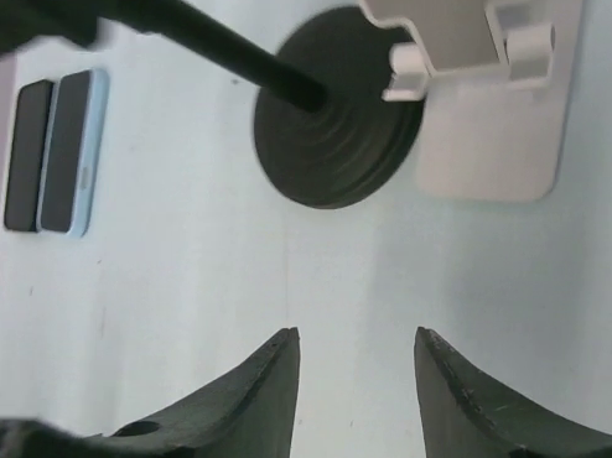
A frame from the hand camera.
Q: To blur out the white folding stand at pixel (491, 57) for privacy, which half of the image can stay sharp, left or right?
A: left
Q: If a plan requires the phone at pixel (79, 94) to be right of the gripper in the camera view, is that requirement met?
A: no
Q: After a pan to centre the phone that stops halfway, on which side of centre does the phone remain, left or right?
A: left
